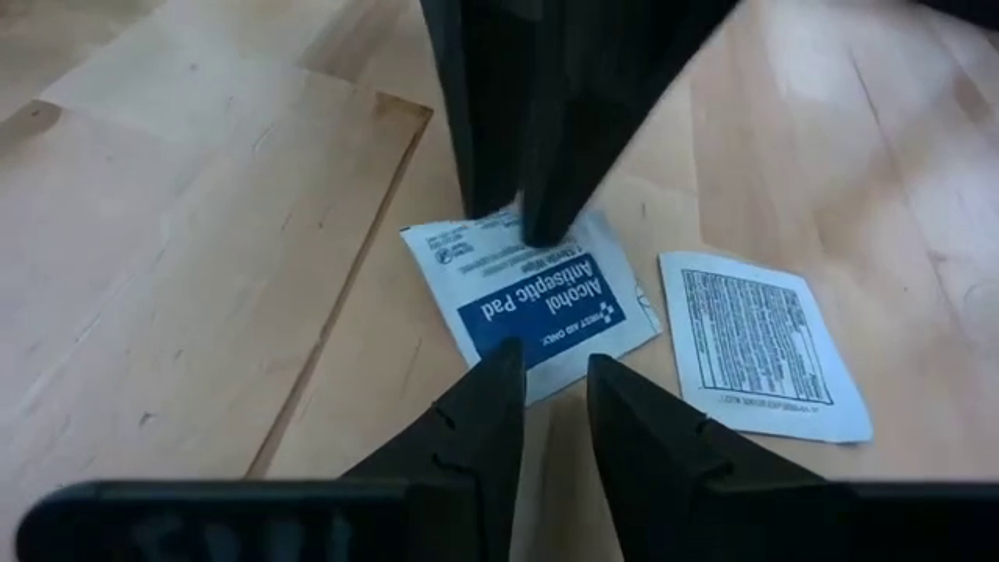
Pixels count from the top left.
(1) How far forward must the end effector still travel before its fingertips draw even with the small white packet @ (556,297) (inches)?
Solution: Approximately 0.4 inches.
